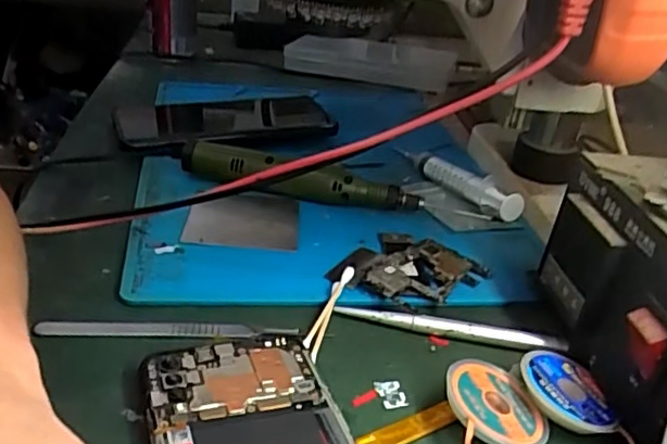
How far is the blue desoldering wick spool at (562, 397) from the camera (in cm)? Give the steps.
Endpoints: (537, 350), (592, 434)
Physical span ≈ 4.3 cm
Span in the image = √((592 - 537)² + (434 - 350)²) = 100 px
Focal length ≈ 650 px
Distance = focal length · physical span / span in the image = 650 · 4.3 / 100 = 27.9 cm
